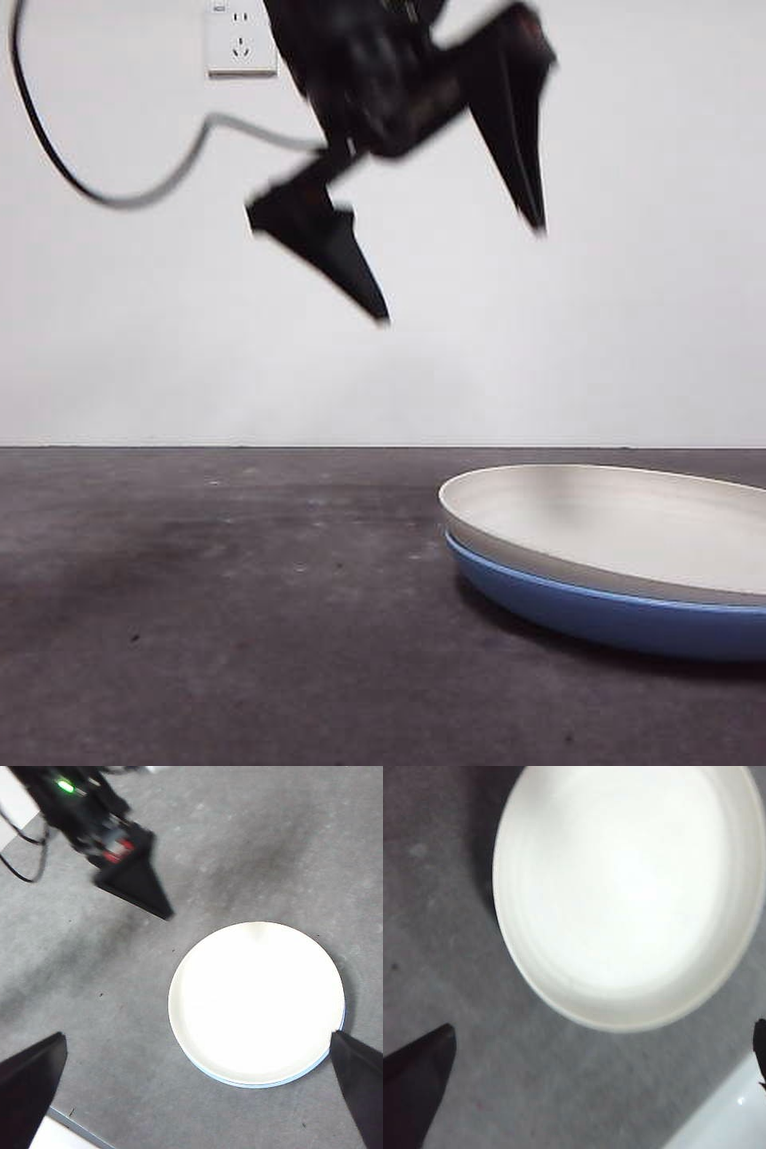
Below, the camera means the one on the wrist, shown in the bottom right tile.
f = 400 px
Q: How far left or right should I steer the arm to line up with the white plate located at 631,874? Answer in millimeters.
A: 16mm to the right.
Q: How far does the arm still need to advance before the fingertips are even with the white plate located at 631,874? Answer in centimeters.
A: 17.2cm.
